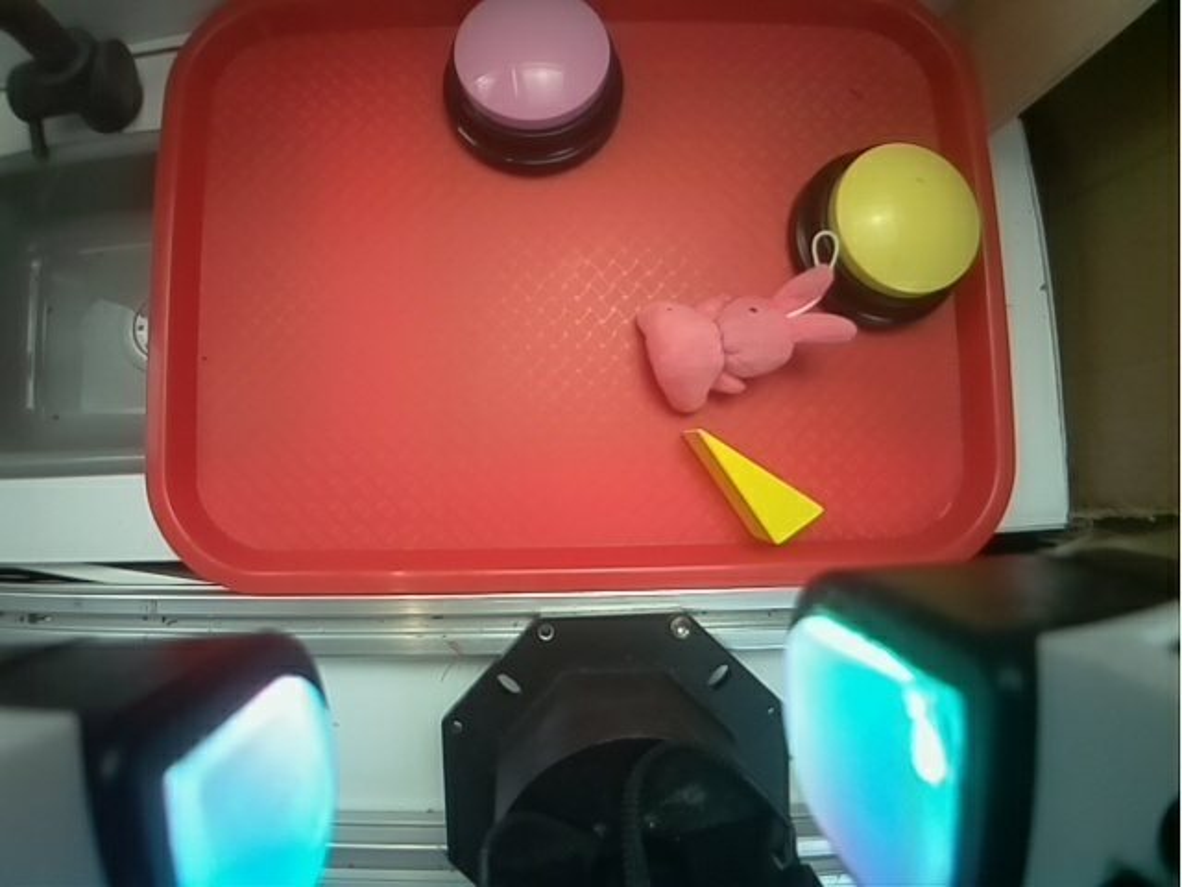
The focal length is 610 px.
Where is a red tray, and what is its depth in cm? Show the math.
Pixel: (368, 407)
Endpoints: (152, 297), (1001, 297)
Size in the image = 1001 - 152 = 849 px
Real size: about 41.7 cm
Depth = focal length * real size / size in the image = 610 * 41.7 / 849 = 30.0 cm
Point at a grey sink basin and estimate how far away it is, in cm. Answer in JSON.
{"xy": [65, 333], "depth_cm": 29.3}
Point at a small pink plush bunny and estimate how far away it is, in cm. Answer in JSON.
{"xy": [730, 340], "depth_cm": 26.4}
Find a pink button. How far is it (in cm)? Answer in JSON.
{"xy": [534, 72], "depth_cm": 26.8}
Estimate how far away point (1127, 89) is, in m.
0.255
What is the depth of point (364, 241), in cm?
29.6
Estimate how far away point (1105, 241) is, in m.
0.285
